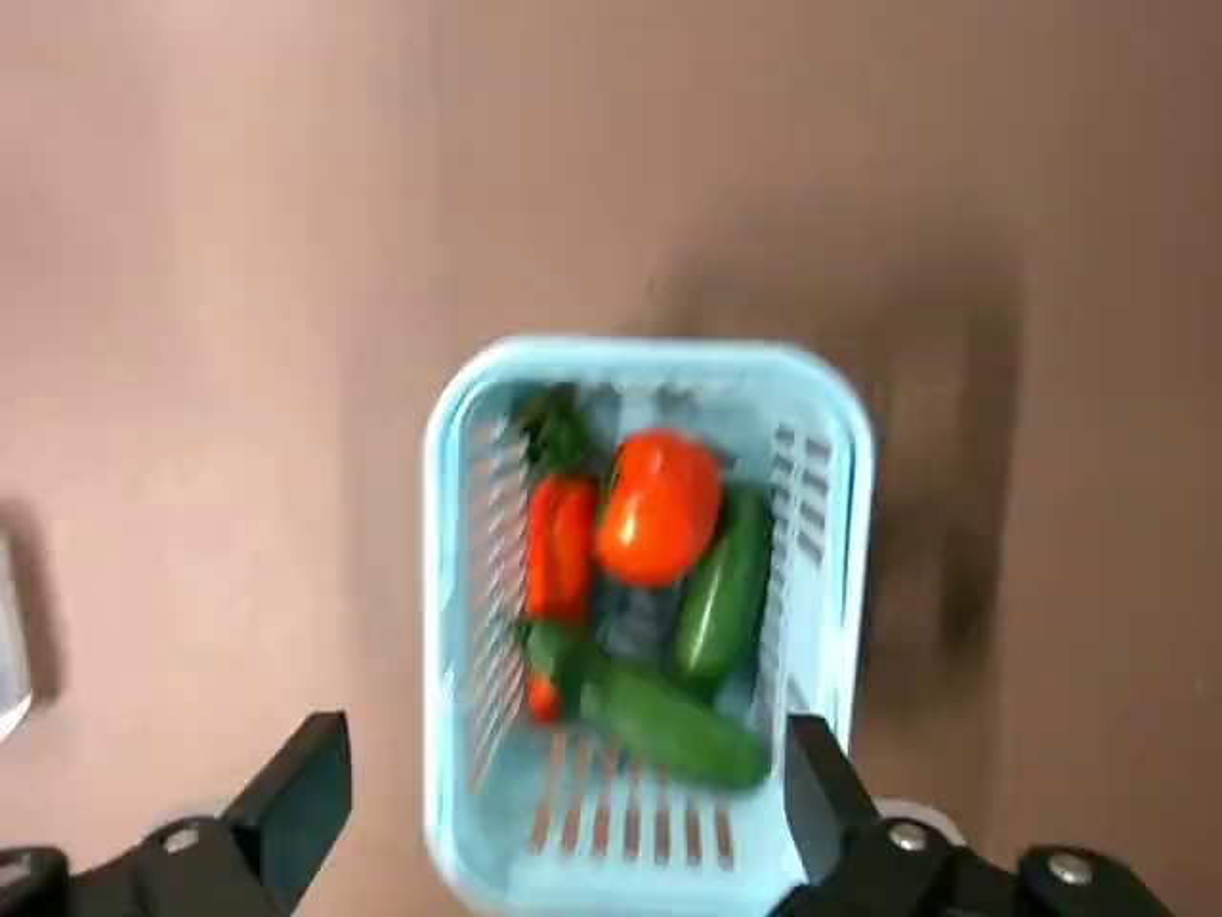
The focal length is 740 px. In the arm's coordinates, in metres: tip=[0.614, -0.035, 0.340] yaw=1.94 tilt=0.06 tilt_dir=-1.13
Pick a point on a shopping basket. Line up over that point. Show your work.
Shopping basket: at (453, 629)
Where the gripper would land: (628, 504)
Error right in the picture ≈ -0.081 m
Error up in the picture ≈ -0.048 m
Picture right, in the arm's axes = (cos(yaw), sin(yaw)) = (cos(1.94), sin(1.94)) = (-0.361, 0.933)
Picture up, in the arm's axes = (-sin(yaw), cos(yaw)) = (-0.933, -0.361)
Move = error right · picture right + error up · picture up = -0.081 · (-0.361, 0.933) + (-0.048) · (-0.933, -0.361) = (0.074, -0.058) m
Target = tip + move = (0.614, -0.035) + (0.074, -0.058) = (0.688, -0.093) m
Length of the move = √(0.074² + (-0.058)²) = 0.094 m
Lined up before moving (within 0.02 m)? 0.094 ≥ 0.02, so no
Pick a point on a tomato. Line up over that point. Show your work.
Tomato: at (661, 507)
Where the gripper would land: (628, 504)
Error right in the picture ≈ 0.019 m
Error up in the picture ≈ -0.002 m
Picture right, in the arm's axes = (cos(yaw), sin(yaw)) = (cos(1.94), sin(1.94)) = (-0.361, 0.933)
Picture up, in the arm's axes = (-sin(yaw), cos(yaw)) = (-0.933, -0.361)
Move = error right · picture right + error up · picture up = 0.019 · (-0.361, 0.933) + (-0.002) · (-0.933, -0.361) = (-0.005, 0.018) m
Target = tip + move = (0.614, -0.035) + (-0.005, 0.018) = (0.609, -0.017) m
Length of the move = √((-0.005)² + 0.018²) = 0.019 m
Lined up before moving (within 0.02 m)? 0.019 < 0.02, so yes
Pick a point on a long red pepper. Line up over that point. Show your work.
Long red pepper: at (556, 545)
Where the gripper would land: (628, 504)
Error right in the picture ≈ -0.046 m
Error up in the picture ≈ -0.032 m
Picture right, in the arm's axes = (cos(yaw), sin(yaw)) = (cos(1.94), sin(1.94)) = (-0.361, 0.933)
Picture up, in the arm's axes = (-sin(yaw), cos(yaw)) = (-0.933, -0.361)
Move = error right · picture right + error up · picture up = -0.046 · (-0.361, 0.933) + (-0.032) · (-0.933, -0.361) = (0.046, -0.031) m
Target = tip + move = (0.614, -0.035) + (0.046, -0.031) = (0.660, -0.066) m
Length of the move = √(0.046² + (-0.031)²) = 0.055 m
Lined up before moving (within 0.02 m)? 0.055 ≥ 0.02, so no
